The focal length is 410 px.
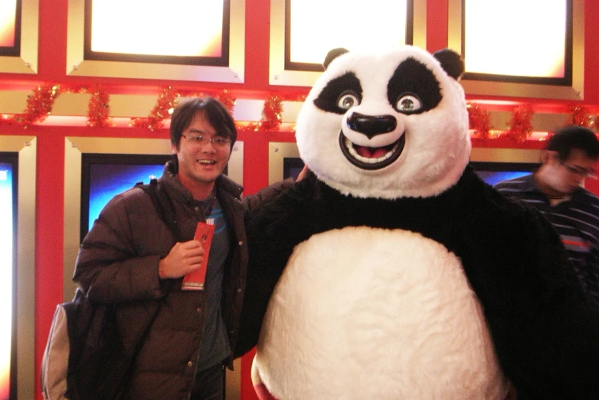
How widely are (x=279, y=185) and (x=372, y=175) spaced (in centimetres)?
55

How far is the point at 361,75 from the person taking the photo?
1.06m

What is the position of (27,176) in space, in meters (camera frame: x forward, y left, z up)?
(2.11, 1.39, 0.12)

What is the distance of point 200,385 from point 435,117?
3.79 feet

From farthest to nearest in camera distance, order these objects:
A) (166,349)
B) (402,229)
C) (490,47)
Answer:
(490,47) > (166,349) > (402,229)

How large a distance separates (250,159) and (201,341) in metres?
1.20

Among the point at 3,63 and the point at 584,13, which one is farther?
the point at 584,13

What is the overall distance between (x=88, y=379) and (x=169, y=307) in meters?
0.32

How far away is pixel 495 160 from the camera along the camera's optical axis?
250 centimetres

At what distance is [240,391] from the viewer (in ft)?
7.44

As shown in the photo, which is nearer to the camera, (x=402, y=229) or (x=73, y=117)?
(x=402, y=229)

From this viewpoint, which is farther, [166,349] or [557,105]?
[557,105]

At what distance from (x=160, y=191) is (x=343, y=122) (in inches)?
27.2

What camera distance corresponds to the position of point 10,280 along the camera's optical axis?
83.0 inches

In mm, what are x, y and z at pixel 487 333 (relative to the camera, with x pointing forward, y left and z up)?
(1045, -478, -339)

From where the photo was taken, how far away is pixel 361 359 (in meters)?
0.98

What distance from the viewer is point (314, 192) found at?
1.21m

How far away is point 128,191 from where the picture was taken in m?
1.37

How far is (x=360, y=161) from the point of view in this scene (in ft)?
3.36

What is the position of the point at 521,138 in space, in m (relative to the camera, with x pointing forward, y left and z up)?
(2.51, -1.35, 0.37)

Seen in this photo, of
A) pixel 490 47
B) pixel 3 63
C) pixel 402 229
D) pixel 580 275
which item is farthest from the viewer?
pixel 490 47

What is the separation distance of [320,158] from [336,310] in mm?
396

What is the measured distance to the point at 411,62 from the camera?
1055 millimetres
